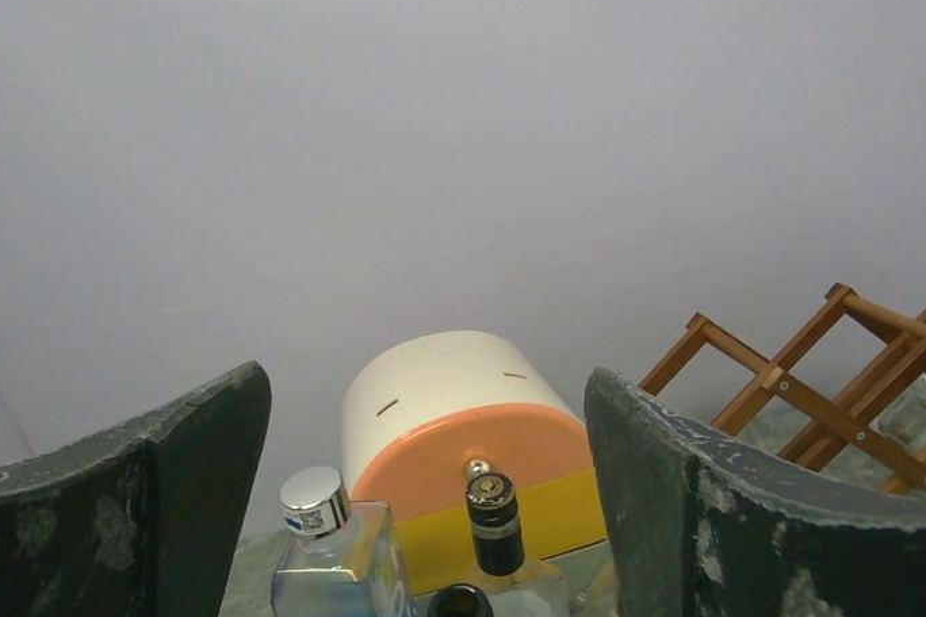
What distance lies between the bottle @ (341, 587) and the tips of the gripper? Answer: Straight-line range from the fingertips to the bottle @ (341, 587): 19.7 centimetres.
